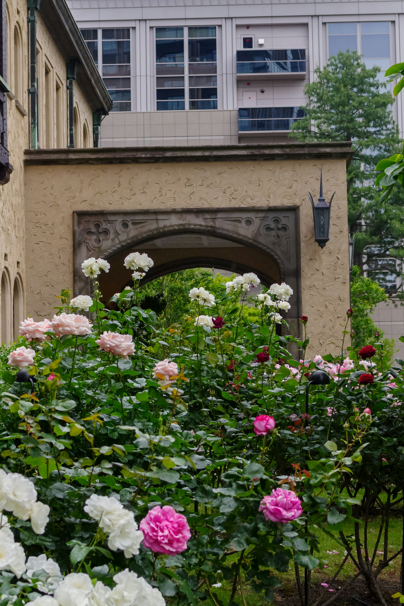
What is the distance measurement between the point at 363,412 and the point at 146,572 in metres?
2.60

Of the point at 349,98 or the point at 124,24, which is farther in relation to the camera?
the point at 124,24

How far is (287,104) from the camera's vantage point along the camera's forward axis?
172ft

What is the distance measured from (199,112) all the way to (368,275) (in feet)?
50.5

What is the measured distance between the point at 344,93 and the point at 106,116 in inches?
484

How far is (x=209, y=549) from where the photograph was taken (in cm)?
289

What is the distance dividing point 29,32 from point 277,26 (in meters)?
36.6

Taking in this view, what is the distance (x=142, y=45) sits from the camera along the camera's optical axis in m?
53.3

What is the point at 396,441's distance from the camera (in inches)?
207

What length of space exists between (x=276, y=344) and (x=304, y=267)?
10541mm

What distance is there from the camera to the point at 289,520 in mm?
2699

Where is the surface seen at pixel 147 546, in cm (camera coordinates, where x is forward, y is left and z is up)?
(238, 13, -58)

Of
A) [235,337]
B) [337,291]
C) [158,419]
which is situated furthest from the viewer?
[337,291]

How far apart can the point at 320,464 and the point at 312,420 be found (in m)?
2.07

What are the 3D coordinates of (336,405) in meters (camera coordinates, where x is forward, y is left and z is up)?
(5.27, -0.71, -0.54)

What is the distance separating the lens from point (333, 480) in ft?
10.4

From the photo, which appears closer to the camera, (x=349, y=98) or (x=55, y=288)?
(x=55, y=288)

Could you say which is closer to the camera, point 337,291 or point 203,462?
point 203,462

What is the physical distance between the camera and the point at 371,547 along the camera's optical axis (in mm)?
7363

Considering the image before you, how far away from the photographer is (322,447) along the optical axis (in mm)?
4827

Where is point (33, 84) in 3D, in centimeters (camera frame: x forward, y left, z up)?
(1823, 303, 393)

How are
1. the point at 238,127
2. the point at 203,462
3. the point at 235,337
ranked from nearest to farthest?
the point at 203,462 < the point at 235,337 < the point at 238,127

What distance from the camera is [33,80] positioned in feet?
59.9
